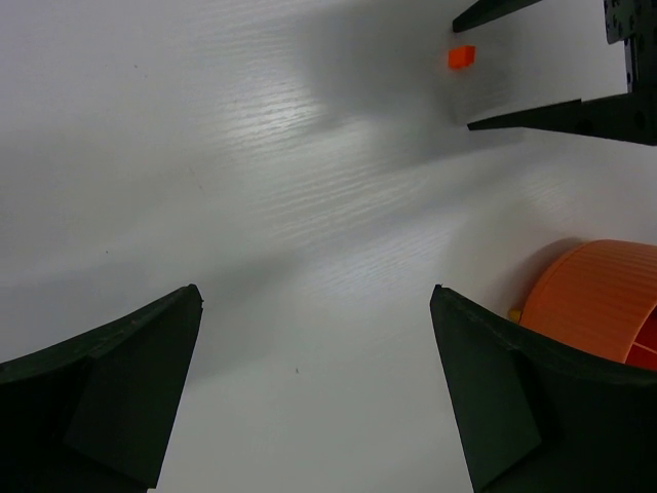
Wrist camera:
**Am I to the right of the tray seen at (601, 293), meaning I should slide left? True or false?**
False.

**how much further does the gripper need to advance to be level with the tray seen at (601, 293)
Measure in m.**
Around 0.060 metres.

